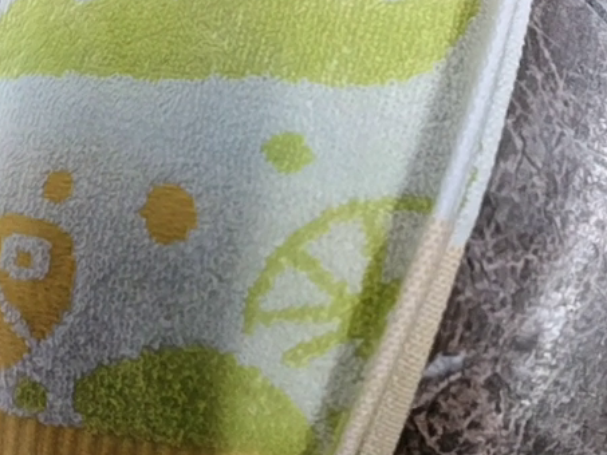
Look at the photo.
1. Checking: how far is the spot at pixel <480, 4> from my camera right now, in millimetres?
71 mm.
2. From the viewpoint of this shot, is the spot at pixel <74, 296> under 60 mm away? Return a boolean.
False
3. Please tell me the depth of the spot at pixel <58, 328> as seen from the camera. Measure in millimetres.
82 mm.
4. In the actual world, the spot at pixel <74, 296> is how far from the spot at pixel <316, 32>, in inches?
2.6 in.
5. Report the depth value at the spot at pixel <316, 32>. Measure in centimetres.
7.5 cm.
